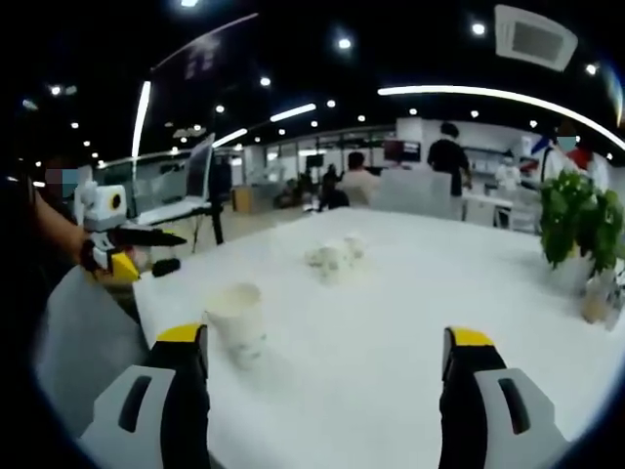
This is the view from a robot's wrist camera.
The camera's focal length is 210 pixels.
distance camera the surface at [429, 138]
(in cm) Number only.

426

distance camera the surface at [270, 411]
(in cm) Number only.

15

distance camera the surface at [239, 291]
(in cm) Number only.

23

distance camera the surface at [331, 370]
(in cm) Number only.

21

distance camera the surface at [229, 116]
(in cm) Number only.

418

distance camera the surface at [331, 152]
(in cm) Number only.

546

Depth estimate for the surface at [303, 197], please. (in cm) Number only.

578

